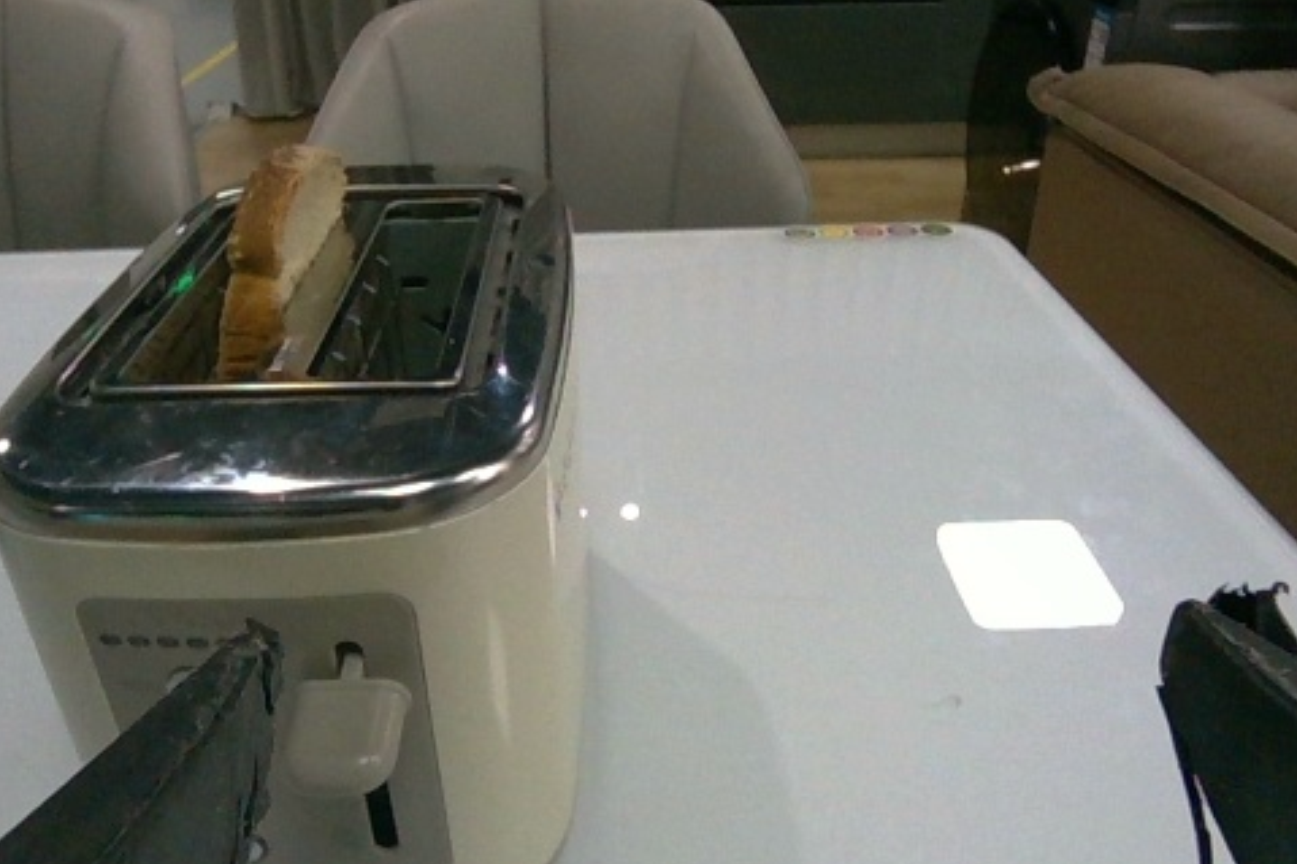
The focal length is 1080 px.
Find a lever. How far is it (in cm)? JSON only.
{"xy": [347, 732], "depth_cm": 25.0}
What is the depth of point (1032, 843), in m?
0.384
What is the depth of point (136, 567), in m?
0.252
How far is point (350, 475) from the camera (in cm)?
25.3
